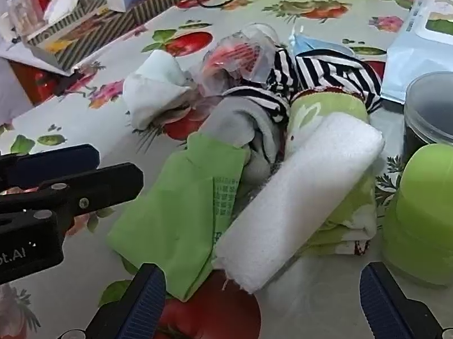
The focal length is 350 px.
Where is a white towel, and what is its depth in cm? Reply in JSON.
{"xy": [321, 172], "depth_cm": 16.2}
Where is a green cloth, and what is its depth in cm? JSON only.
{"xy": [172, 226], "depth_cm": 21.6}
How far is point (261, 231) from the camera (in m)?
0.163
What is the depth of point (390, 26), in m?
0.372
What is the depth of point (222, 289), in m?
0.190
